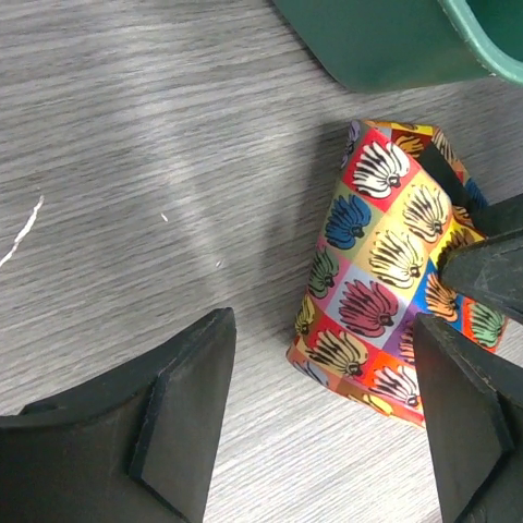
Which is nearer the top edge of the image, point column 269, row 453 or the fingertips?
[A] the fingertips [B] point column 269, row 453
[A]
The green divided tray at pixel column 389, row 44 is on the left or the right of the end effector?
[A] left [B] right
[B]
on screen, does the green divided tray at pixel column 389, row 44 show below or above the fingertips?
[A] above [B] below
[A]
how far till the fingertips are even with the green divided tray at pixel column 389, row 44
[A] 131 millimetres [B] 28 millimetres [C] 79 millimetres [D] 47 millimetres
[D]
